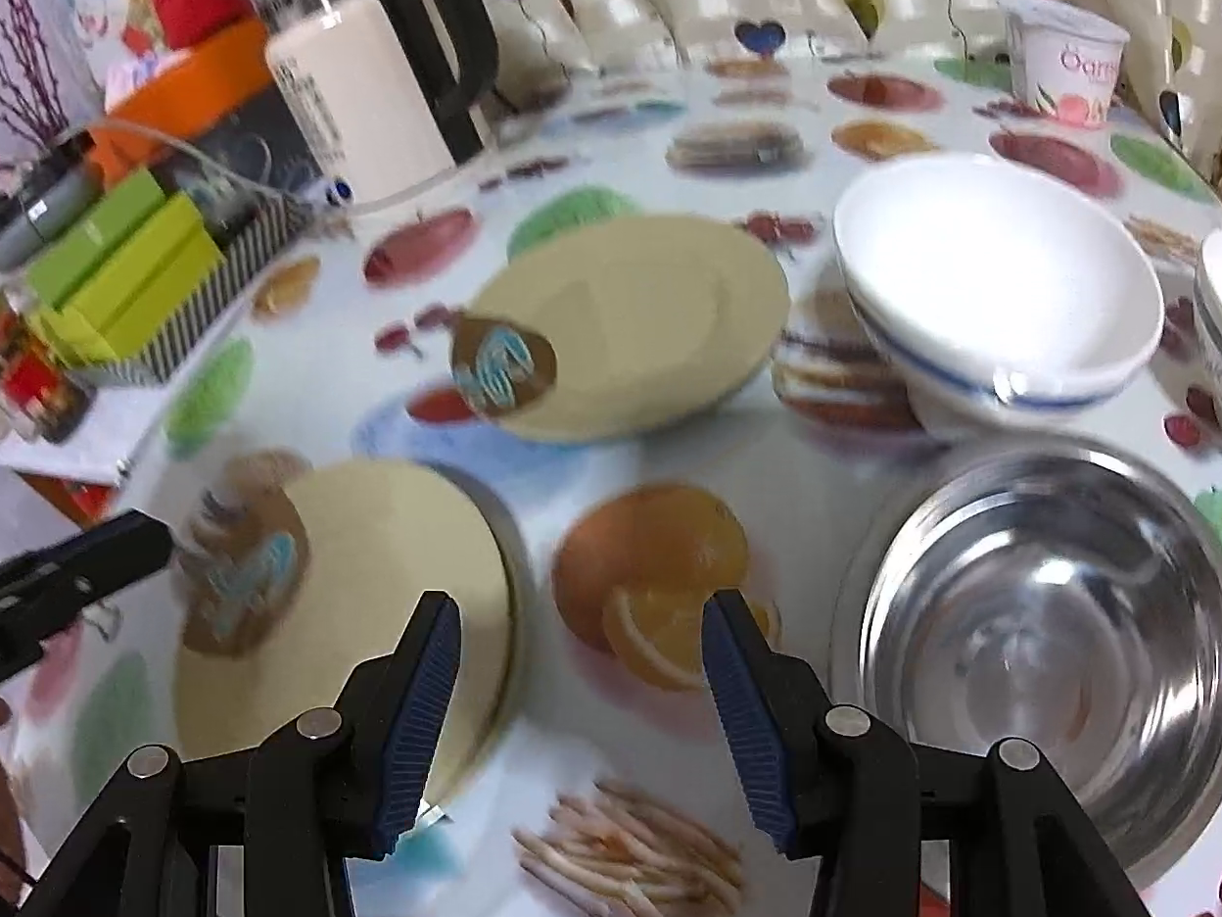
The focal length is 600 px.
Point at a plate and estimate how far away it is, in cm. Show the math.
Location: (612, 331)
Endpoints: (454, 371), (787, 284)
Size in pixels = √((787 - 454)² + (371 - 284)²) = 344 px
True size ≈ 14.7 cm
Distance = focal length · true size / size in pixels = 600 · 14.7 / 344 = 25.6 cm
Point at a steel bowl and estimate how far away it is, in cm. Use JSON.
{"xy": [1047, 592], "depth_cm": 13.8}
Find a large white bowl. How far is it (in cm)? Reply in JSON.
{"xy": [1009, 300], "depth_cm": 16.9}
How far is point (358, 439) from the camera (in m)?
0.281
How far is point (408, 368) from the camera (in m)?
0.304
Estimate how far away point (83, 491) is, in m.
0.748
